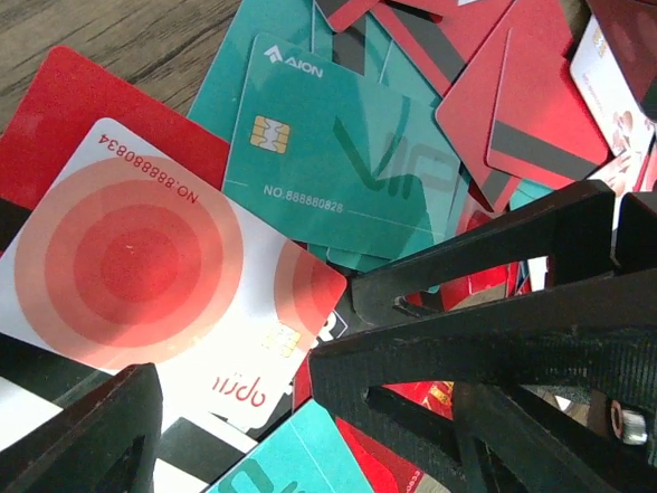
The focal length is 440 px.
Which side of the teal-green card at pixel (342, 162) is the red card at pixel (72, 93) on, left or right?
=> left
When laying out callouts, which side of the white card at pixel (134, 264), right or left, is farther from the gripper?
=> left
Should a gripper that must stay clear of the white card at pixel (134, 264) avoid moving right from the teal-green card at pixel (342, 162), as seen by the camera?
=> no
Going from the bottom of the image toward the top, which do you get to later: the teal-green card at pixel (342, 162) or the white card at pixel (134, 264)?
=> the teal-green card
If this photo were mirrored left to right, would the red card at pixel (72, 93) end up on the left half?
=> no
